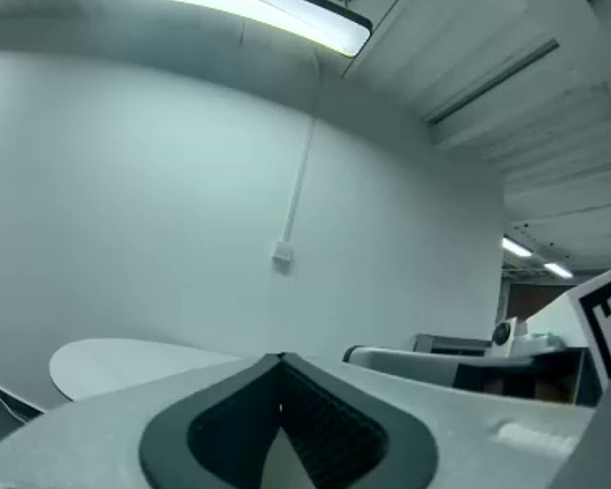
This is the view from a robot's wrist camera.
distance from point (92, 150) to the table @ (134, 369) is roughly 1084mm
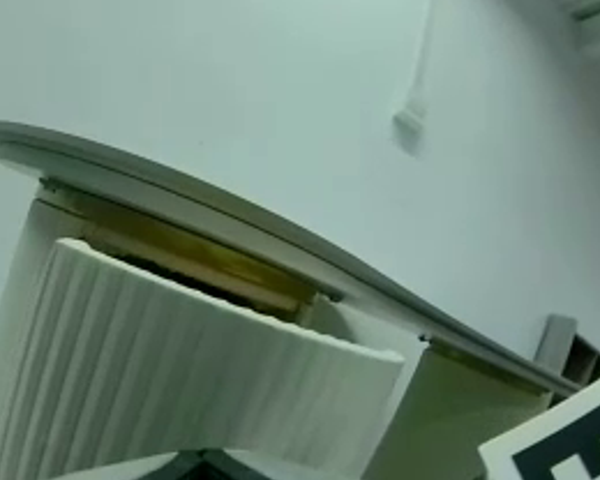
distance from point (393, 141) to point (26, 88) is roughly 981mm
